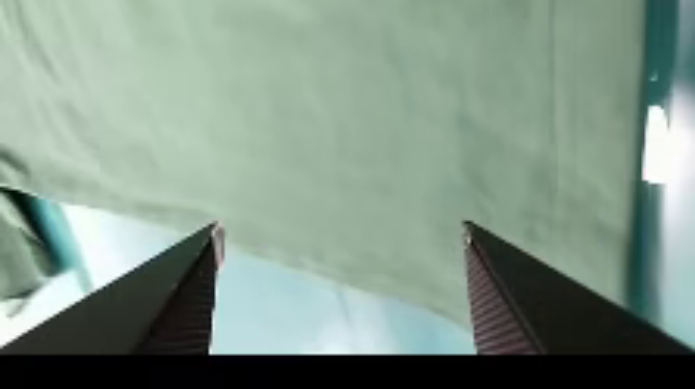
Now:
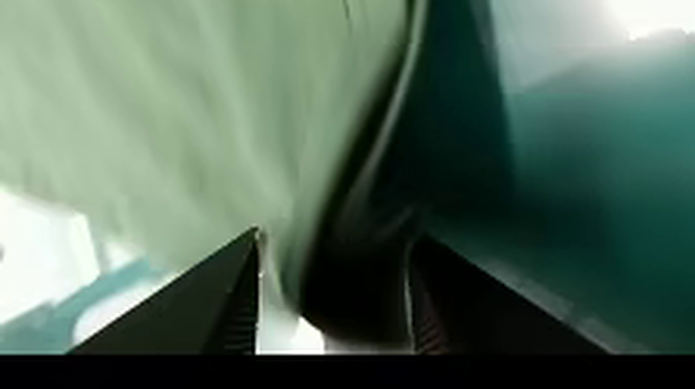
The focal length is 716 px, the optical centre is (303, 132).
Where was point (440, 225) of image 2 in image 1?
moved
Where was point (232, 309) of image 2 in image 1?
on the gripper
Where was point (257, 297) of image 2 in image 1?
on the gripper
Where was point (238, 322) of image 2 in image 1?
on the gripper
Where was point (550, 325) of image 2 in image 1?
on the gripper
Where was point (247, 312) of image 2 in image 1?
on the gripper
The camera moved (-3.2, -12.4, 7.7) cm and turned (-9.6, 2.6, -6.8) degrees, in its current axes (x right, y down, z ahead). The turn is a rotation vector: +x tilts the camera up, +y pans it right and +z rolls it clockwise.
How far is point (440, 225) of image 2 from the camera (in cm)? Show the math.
Same point in image 1: it moved, so can't triangulate
Depth by eye ~ 15.3 cm
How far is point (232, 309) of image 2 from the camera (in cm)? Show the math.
Same point in image 1: it moves with the camera, so can't triangulate
Depth by eye ~ 12.7 cm
